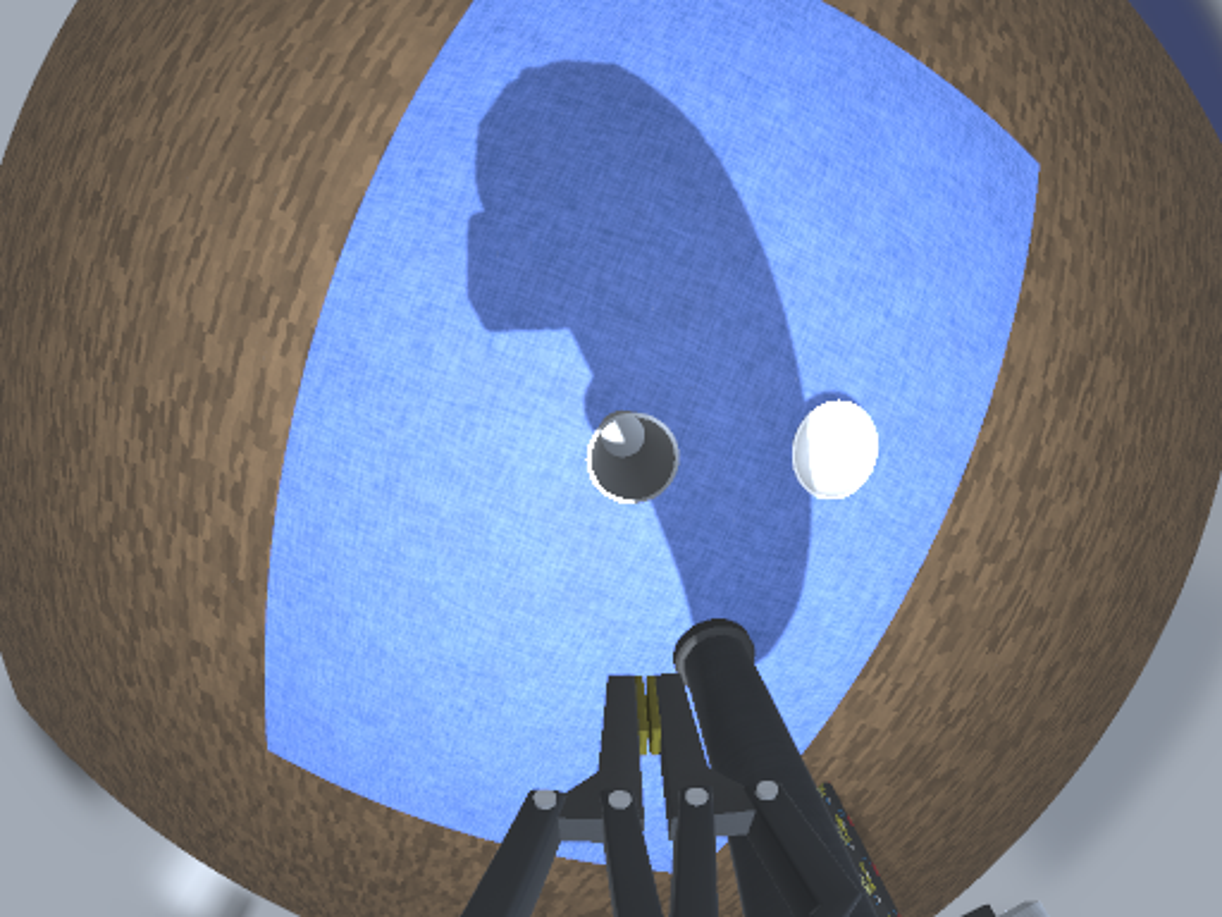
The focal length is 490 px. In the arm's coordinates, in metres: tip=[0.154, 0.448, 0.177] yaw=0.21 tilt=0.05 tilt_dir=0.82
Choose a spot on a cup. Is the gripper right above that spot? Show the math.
Cup: at (631, 457)
Spot straight below the gripper: (607, 469)
Offset right in the picture ~ 0.024 m
Offset up in the picture ~ 0.000 m
Picture right, in the arm's axes = (cos(yaw), sin(yaw)) = (cos(0.21), sin(0.21)) = (0.978, 0.208)
Picture up, in the arm's axes = (-sin(yaw), cos(yaw)) = (-0.208, 0.978)
Move = offset right * picture right + offset up * picture up = 0.024 * (0.978, 0.208) + 0.000 * (-0.208, 0.978) = (0.023, 0.005) m
New position = tip + move = (0.154, 0.448) + (0.023, 0.005) = (0.177, 0.453) m
Distance to move = sqrt(0.023**2 + 0.005**2) = 0.024 m
Lined up (within 0.02 m)? 0.024 >= 0.02, so no
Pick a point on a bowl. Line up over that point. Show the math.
Bowl: at (834, 450)
Spot straight below the gripper: (607, 469)
Offset right in the picture ~ 0.232 m
Offset up in the picture ~ 0.005 m
Picture right, in the arm's axes = (cos(yaw), sin(yaw)) = (cos(0.21), sin(0.21)) = (0.978, 0.208)
Picture up, in the arm's axes = (-sin(yaw), cos(yaw)) = (-0.208, 0.978)
Move = offset right * picture right + offset up * picture up = 0.232 * (0.978, 0.208) + 0.005 * (-0.208, 0.978) = (0.226, 0.053) m
New position = tip + move = (0.154, 0.448) + (0.226, 0.053) = (0.380, 0.501) m
Distance to move = sqrt(0.226**2 + 0.053**2) = 0.232 m
Lined up before the move (within 0.02 m)? 0.232 >= 0.02, so no
